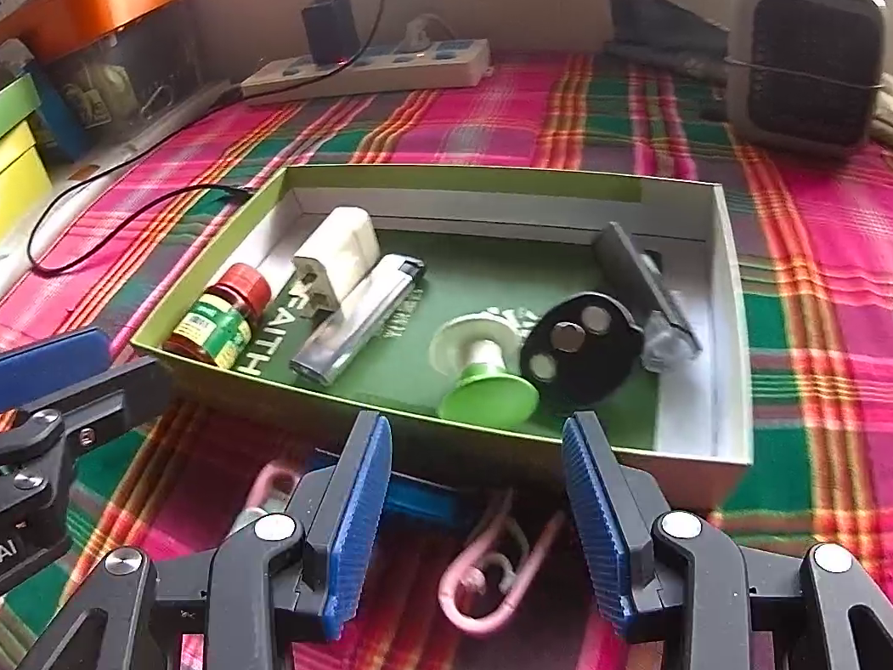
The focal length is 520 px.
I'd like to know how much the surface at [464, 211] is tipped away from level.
~74°
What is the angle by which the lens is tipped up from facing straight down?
~43°
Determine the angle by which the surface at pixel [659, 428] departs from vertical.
~89°
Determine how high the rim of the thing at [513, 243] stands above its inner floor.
~0.03 m
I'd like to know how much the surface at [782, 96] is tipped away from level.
~86°
